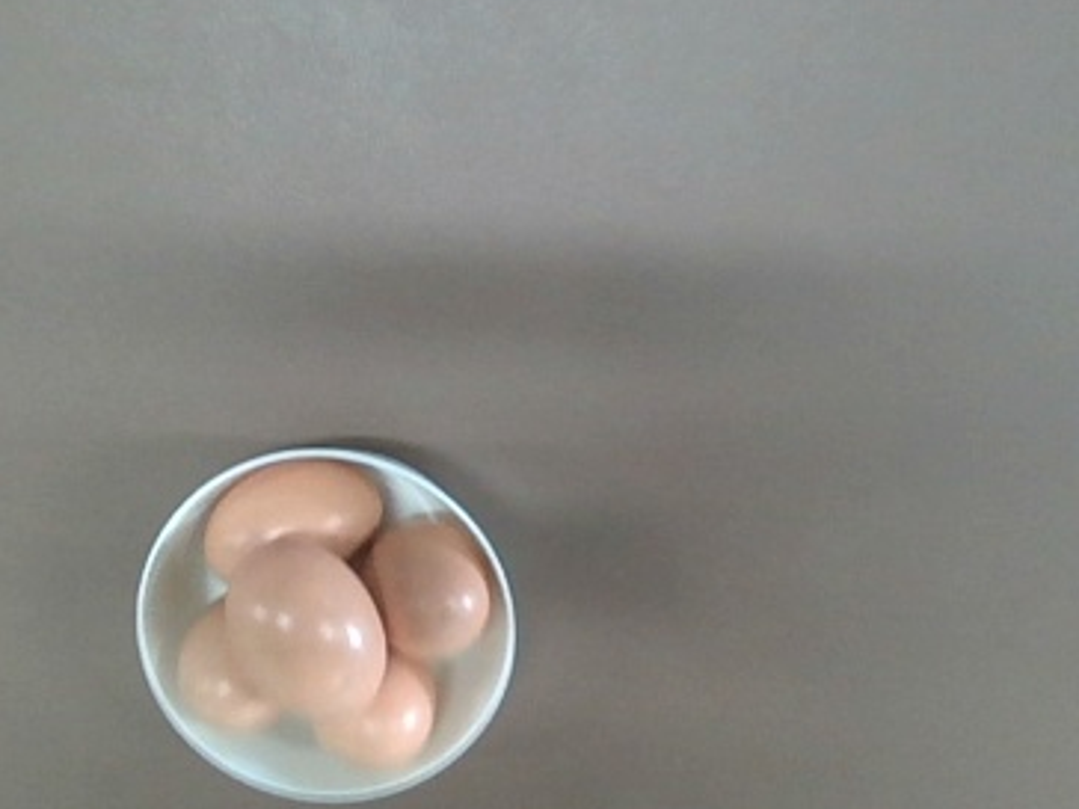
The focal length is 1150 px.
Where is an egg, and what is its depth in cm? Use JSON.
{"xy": [321, 499], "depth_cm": 36.0}
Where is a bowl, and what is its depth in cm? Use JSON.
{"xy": [280, 763], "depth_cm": 37.8}
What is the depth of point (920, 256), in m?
0.373
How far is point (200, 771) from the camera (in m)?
0.425
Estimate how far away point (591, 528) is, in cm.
39.8
